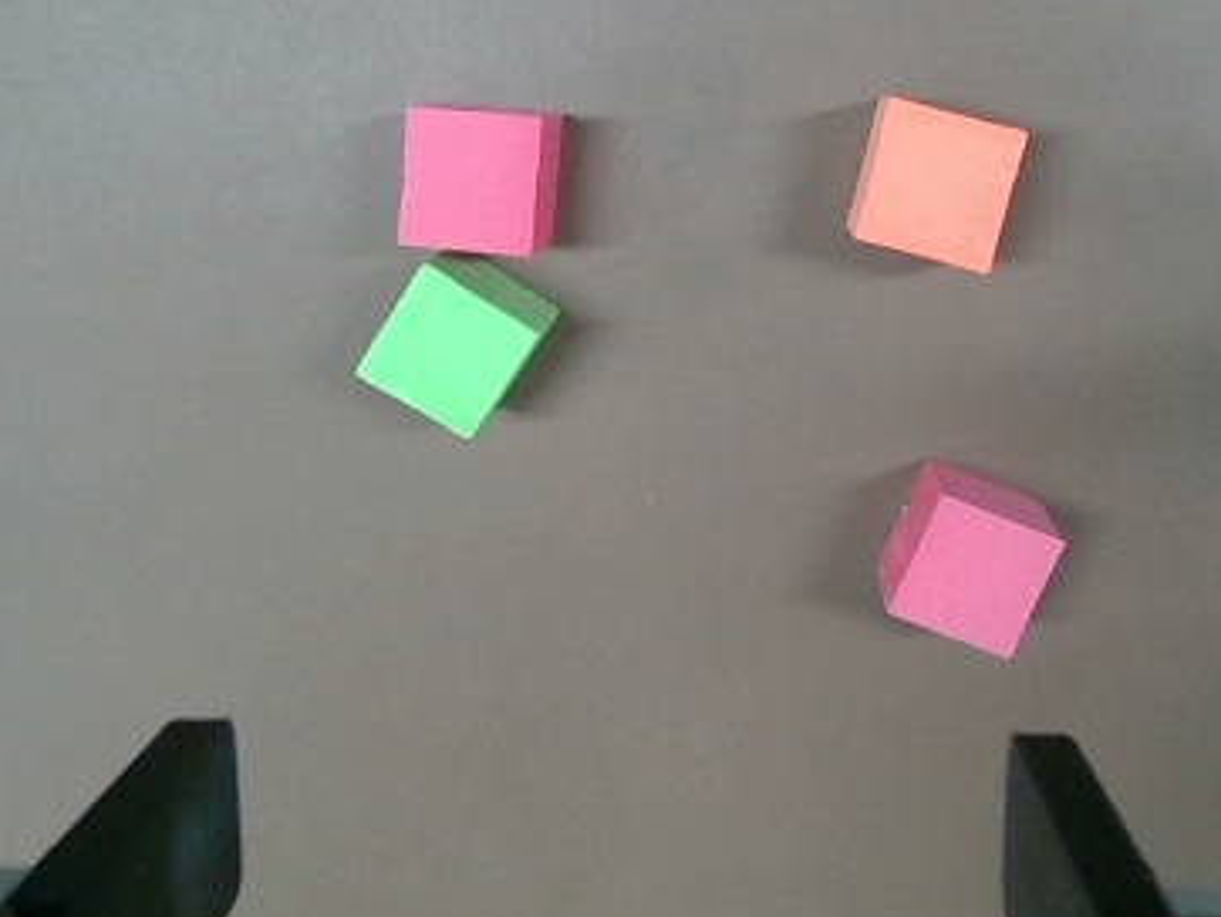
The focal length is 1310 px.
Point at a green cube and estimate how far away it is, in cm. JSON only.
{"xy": [453, 345], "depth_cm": 57.5}
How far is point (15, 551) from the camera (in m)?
0.667
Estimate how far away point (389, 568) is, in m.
0.658
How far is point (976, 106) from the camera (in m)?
0.602
